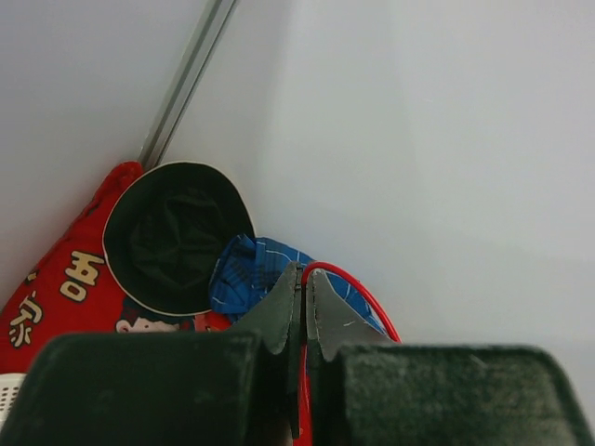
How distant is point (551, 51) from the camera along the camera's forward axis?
1.590 feet

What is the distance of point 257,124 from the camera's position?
617mm

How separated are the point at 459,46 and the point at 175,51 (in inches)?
16.26

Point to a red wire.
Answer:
(349, 277)

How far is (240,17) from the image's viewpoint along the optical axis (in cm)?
55.3

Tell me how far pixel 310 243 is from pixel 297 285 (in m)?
0.573

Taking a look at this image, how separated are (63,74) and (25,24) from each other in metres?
0.070

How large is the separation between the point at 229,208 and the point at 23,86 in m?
0.364

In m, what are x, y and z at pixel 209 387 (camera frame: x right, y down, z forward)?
(-0.008, 0.014, 0.031)

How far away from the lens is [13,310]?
0.567m

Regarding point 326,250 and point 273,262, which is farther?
point 326,250

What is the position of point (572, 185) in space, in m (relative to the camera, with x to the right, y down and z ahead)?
(0.408, -0.058, 0.543)

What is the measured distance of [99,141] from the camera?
519 millimetres

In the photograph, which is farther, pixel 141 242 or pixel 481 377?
pixel 141 242

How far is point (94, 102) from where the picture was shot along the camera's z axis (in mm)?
451

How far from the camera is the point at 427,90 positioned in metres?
0.538

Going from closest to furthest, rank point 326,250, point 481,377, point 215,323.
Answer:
point 481,377, point 215,323, point 326,250

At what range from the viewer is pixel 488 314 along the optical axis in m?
0.657
